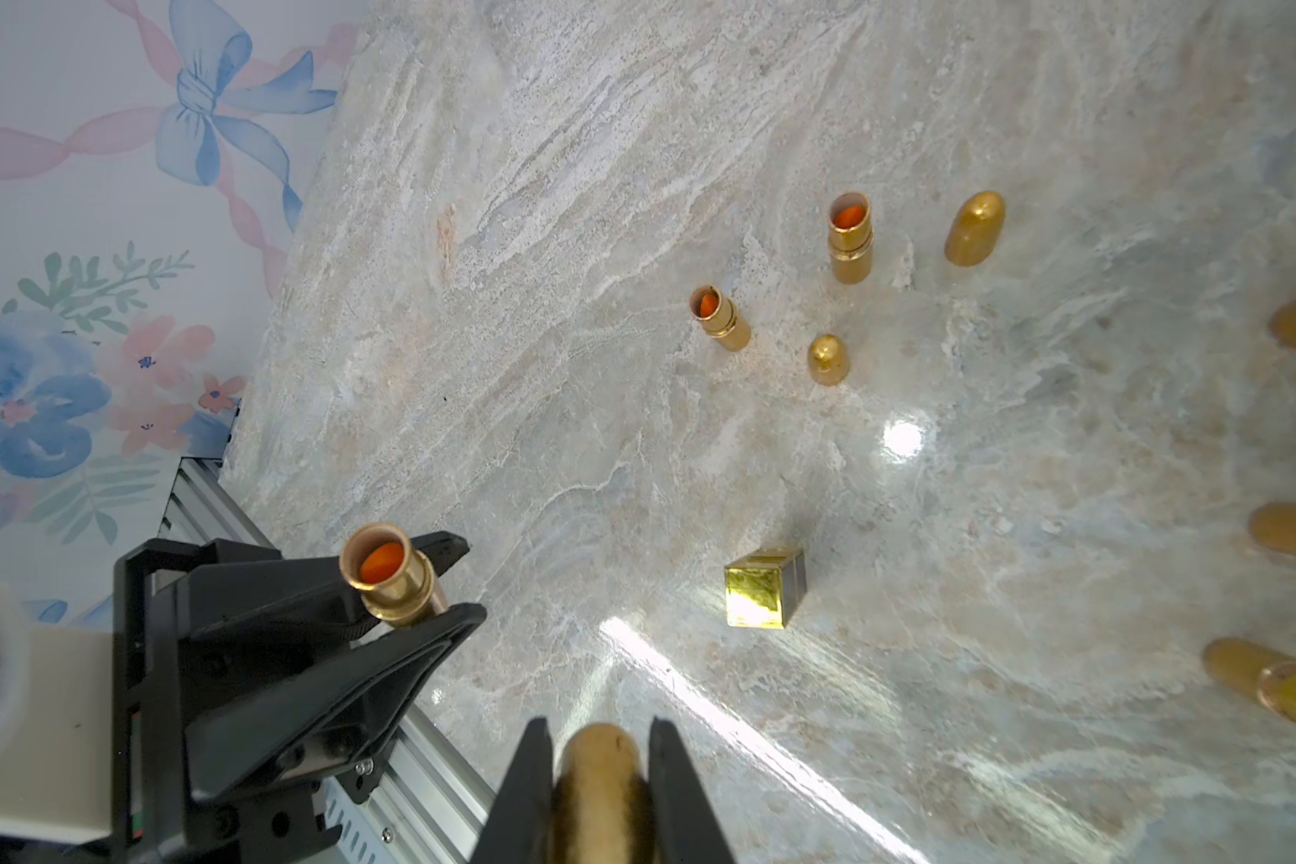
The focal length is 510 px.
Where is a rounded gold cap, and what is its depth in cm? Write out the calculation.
Location: (602, 787)
Endpoints: (552, 816), (652, 816)
Size in the image = 652 - 552 = 100 px
True size: about 1.4 cm
Distance from the camera = focal length * true size / size in the image = 510 * 1.4 / 100 = 7.1 cm
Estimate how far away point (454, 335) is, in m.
0.39
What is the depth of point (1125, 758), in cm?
20.7
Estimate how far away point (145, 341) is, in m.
0.49
